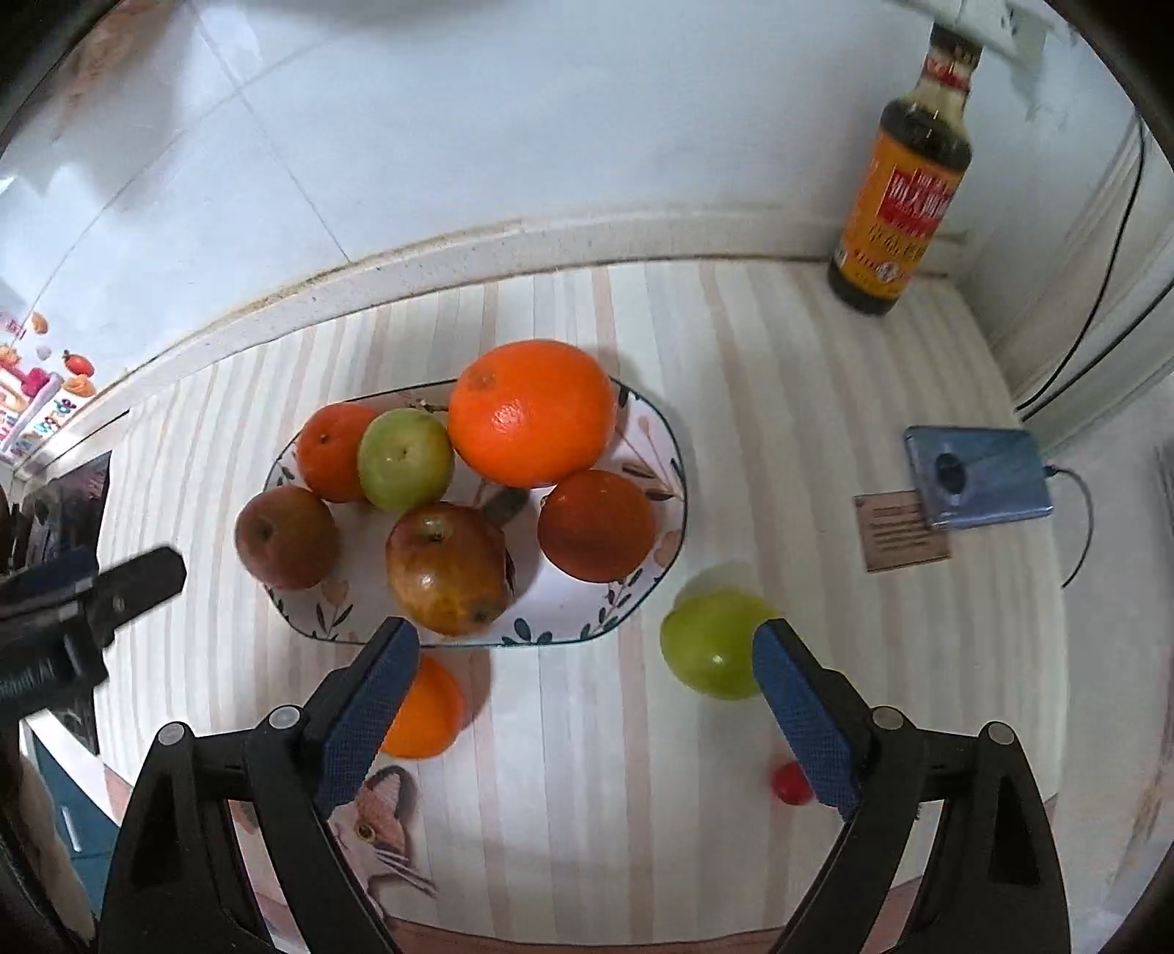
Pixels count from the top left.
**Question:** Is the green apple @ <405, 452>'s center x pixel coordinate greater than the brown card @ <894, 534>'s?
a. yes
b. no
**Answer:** b. no

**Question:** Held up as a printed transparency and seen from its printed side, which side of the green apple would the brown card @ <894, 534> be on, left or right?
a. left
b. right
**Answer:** b. right

